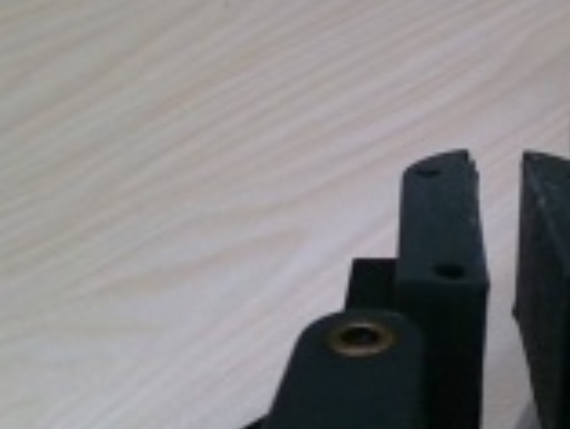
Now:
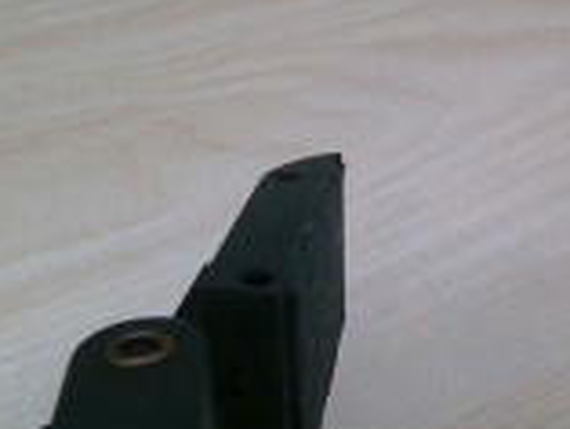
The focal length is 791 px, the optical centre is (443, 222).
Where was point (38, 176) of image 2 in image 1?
out of view
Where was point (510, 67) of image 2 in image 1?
[212, 284]
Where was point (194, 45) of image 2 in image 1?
out of view
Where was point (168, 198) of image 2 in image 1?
out of view
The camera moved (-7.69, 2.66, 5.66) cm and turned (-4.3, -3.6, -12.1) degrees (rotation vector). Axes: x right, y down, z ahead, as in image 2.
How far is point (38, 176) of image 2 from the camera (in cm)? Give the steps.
In image 1: out of view, so can't triangulate
Depth ~ 16.6 cm
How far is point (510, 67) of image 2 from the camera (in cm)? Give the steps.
In image 1: (212, 284)
Lens distortion: small
With the camera's turn undone = (212, 284) rotated by (4.3, 3.6, 12.1) degrees = (263, 181)
Shift in x = 263 - 510 = -247 px
Pixels from centre = 263 - 443 = -180 px
Depth = (focal length * move right - pixels from centre * move ahead) / shift = (791 * (-7.69) - (-180) * 5.66) / (-247) = (-6082.79 - (-1018.8)) / (-247) = -5063.99 / (-247) = 20.5 cm
